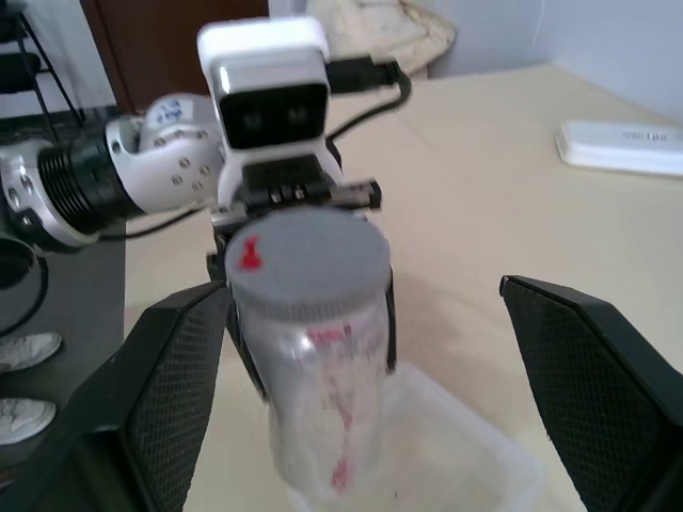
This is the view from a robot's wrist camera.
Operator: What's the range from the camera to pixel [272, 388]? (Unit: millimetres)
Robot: 120 millimetres.
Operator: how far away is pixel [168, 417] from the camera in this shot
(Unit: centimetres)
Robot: 6.6 centimetres.
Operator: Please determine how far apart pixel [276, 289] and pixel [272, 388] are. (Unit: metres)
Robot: 0.036 metres.
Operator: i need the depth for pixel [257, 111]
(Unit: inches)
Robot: 6.3 inches.
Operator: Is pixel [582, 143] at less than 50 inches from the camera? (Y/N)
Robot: Y.
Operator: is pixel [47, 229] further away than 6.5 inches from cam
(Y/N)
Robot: Y.
